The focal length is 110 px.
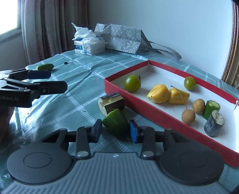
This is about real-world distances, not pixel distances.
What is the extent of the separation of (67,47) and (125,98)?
0.986m

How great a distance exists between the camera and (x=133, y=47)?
44.8 cm

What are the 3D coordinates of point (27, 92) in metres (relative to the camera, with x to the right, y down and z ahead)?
(-0.093, -0.003, 0.091)

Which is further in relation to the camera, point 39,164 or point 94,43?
point 94,43

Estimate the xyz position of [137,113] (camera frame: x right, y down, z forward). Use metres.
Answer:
(0.038, 0.032, 0.187)

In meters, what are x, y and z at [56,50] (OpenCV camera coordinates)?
(-0.511, -0.386, 0.818)

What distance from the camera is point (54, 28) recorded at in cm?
70.0

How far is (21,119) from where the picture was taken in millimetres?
163

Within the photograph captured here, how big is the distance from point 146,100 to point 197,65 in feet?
1.756

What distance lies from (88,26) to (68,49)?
34.4cm

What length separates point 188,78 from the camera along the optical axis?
0.235 metres

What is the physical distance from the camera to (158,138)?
8.4cm

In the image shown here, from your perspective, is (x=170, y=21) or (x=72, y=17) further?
(x=72, y=17)

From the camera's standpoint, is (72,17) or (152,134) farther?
(72,17)

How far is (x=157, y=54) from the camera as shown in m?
0.489

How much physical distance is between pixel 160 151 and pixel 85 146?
3.91 inches

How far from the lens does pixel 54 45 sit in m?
0.782

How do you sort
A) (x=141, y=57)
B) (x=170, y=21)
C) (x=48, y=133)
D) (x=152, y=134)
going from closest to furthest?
(x=152, y=134)
(x=48, y=133)
(x=141, y=57)
(x=170, y=21)

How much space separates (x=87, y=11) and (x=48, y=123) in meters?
1.213

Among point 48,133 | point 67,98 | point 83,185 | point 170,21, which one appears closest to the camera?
point 83,185

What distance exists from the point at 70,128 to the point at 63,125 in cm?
1.5

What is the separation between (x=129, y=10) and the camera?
65.2cm

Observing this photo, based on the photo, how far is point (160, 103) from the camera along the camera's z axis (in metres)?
0.207
